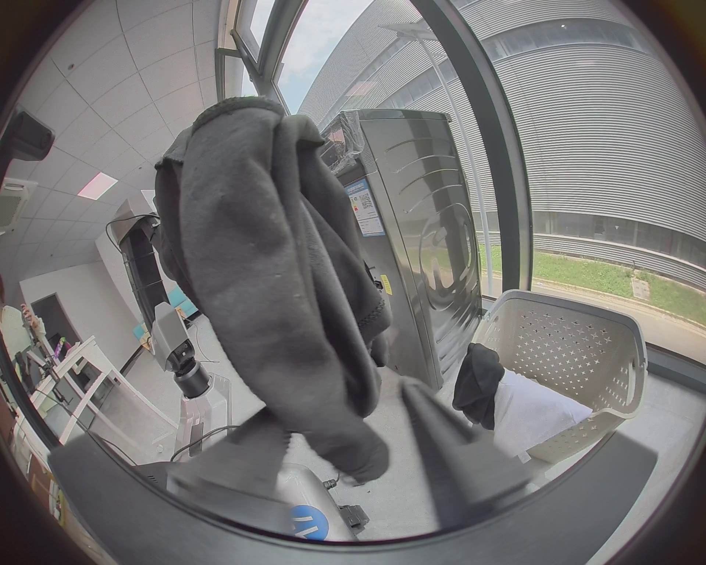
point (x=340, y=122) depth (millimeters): 266
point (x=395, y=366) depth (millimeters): 696
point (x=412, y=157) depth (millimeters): 351
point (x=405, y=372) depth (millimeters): 658
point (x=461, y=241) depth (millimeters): 504
